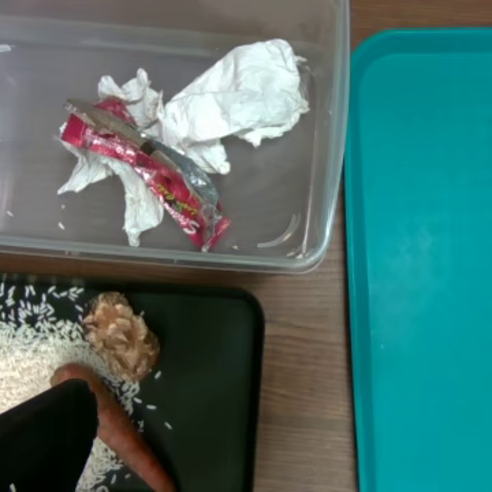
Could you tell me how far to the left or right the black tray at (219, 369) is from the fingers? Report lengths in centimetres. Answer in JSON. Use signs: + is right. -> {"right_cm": -6.9}
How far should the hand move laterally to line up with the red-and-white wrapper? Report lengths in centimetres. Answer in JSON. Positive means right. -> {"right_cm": -11.5}
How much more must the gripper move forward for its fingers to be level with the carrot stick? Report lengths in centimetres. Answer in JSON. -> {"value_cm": 15.5}
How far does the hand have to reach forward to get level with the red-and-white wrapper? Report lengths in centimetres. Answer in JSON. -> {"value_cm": 24.4}
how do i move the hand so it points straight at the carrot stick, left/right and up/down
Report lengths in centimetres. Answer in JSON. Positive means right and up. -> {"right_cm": -13.3, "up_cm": -18.6}
